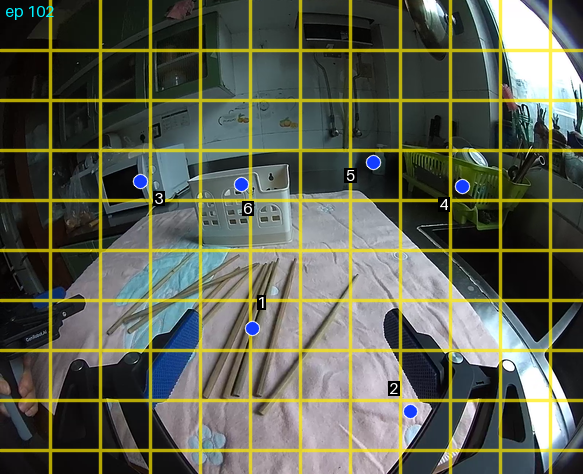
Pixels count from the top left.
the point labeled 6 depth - 38 cm
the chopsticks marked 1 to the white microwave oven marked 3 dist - 92 cm
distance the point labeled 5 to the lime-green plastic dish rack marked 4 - 64 cm
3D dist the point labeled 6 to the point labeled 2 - 41 cm
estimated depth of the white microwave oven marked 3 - 81 cm
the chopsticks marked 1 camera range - 26 cm
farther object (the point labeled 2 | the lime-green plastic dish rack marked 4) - The lime-green plastic dish rack marked 4
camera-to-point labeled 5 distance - 103 cm
